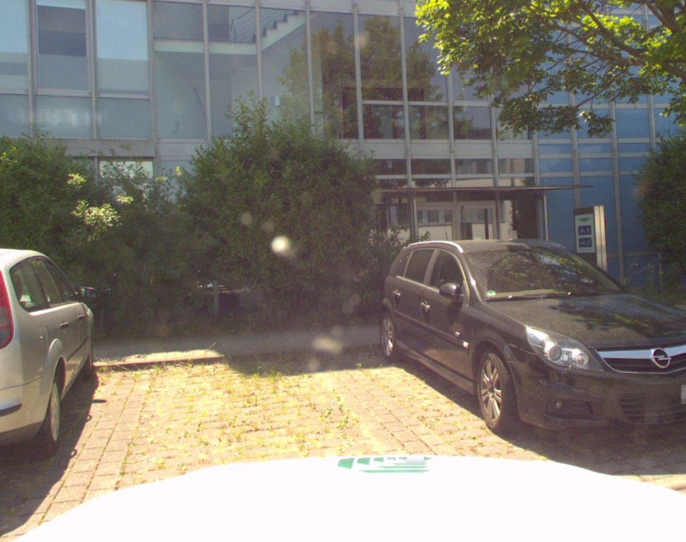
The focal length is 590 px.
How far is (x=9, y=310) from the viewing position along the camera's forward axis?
384cm

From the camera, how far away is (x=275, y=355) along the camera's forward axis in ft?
25.4

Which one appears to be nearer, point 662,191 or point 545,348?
point 545,348

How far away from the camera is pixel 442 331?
5.53 meters

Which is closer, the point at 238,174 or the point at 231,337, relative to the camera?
the point at 231,337

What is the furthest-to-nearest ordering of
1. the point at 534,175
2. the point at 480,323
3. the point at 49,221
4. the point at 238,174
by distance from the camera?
the point at 534,175, the point at 238,174, the point at 49,221, the point at 480,323

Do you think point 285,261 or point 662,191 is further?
point 662,191

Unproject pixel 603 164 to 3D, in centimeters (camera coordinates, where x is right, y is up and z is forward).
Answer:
(724, 292, 1566)

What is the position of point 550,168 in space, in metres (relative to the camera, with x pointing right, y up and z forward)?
(5.66, 2.75, 15.46)

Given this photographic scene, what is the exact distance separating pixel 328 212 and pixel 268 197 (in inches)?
41.3

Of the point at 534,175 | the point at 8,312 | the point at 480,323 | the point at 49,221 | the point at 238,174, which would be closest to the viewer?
the point at 8,312

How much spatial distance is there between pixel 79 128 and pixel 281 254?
5.85 m

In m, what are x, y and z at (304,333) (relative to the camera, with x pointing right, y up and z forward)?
(-0.57, -0.93, 9.17)

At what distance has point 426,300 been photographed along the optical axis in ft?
19.7

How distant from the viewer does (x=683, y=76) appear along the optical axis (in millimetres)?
7104

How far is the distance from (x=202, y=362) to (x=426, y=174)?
8.92 metres

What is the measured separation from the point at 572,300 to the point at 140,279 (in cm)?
654

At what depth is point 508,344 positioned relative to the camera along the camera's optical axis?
4323mm

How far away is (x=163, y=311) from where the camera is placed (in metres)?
10.7

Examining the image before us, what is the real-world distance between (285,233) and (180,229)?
1664mm

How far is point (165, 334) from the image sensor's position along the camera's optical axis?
9343 millimetres

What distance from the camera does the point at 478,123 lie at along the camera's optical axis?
1867 centimetres

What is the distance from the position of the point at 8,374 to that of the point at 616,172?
15618 millimetres
